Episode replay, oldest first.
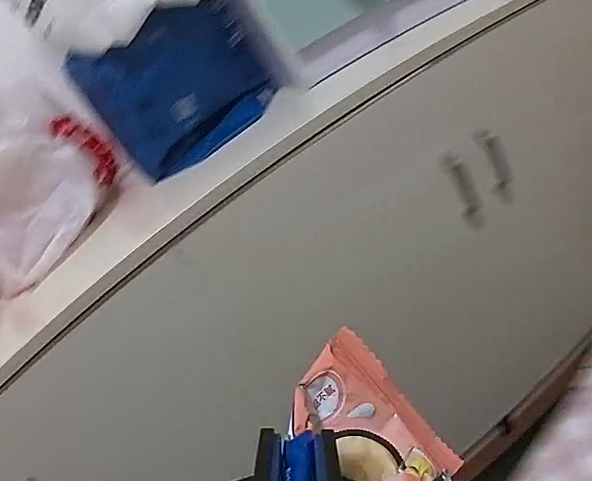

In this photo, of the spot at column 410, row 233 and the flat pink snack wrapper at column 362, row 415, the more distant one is the spot at column 410, row 233.
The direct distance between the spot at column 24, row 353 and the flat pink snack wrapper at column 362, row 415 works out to 19 inches.
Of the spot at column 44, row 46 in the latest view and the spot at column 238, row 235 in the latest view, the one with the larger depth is the spot at column 44, row 46 in the latest view.
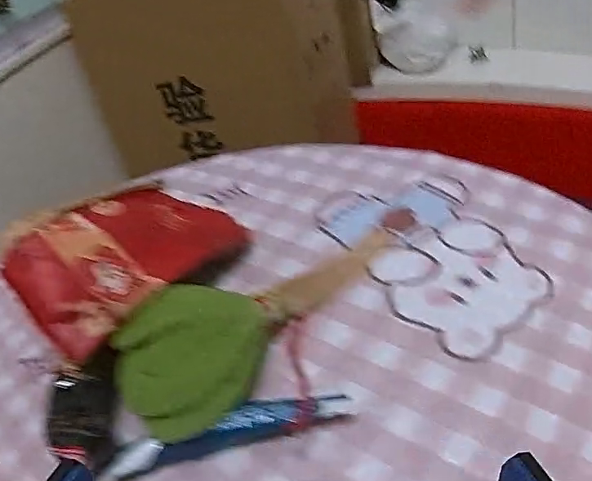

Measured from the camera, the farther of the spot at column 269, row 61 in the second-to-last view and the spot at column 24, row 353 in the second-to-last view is the spot at column 269, row 61 in the second-to-last view.
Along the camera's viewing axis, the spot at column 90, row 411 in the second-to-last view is 21 inches out.
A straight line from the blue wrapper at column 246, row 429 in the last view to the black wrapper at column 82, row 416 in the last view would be 3 inches long.
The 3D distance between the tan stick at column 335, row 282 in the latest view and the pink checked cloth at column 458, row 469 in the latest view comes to 4 inches.
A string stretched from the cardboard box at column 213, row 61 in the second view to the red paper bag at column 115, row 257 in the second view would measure 28 inches.
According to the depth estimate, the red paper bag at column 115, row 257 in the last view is 9 inches from the camera.
